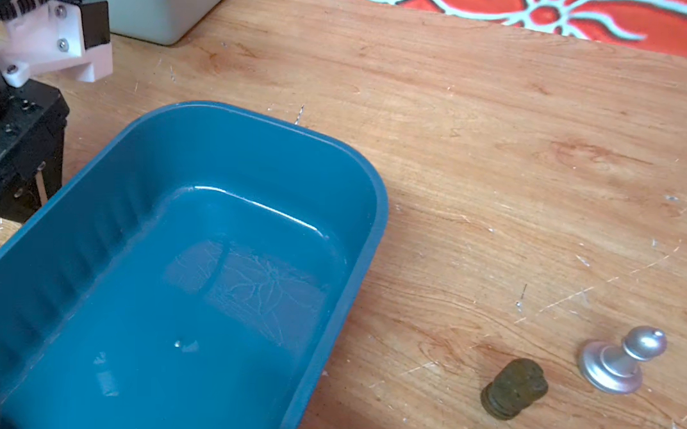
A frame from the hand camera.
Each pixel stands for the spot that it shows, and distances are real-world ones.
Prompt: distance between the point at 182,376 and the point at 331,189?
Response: They're about 13.6 centimeters apart.

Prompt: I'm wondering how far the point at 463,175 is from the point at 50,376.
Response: Roughly 30.6 centimeters in a straight line.

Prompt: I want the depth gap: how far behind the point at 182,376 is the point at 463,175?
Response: 12.8 centimeters more distance.

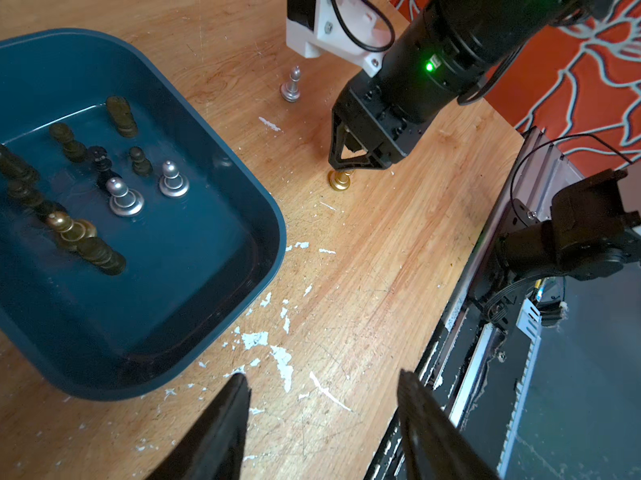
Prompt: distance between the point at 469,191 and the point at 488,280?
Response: They're about 12.6 centimeters apart.

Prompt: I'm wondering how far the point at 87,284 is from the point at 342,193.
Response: Roughly 25.2 centimeters in a straight line.

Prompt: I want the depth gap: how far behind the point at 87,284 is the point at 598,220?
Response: 6.1 centimeters more distance.

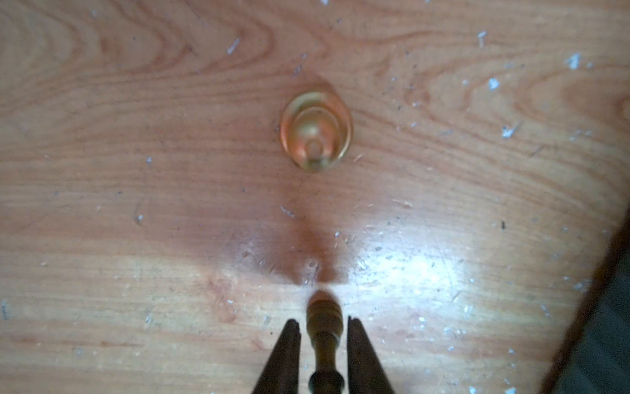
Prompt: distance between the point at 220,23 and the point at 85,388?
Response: They're about 18.3 centimeters apart.

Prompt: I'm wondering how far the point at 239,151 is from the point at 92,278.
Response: Roughly 8.9 centimeters in a straight line.

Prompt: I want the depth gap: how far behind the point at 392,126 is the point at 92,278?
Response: 2.2 centimeters more distance.

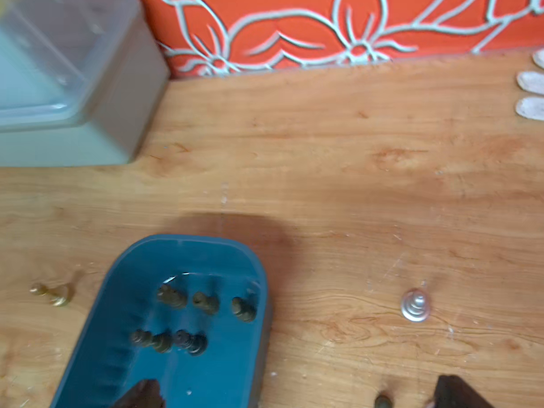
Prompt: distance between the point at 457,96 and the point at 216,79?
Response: They're about 36.6 centimeters apart.

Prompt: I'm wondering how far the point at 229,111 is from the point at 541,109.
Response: Roughly 39.8 centimeters in a straight line.

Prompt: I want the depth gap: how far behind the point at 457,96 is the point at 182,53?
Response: 18.5 centimeters more distance.

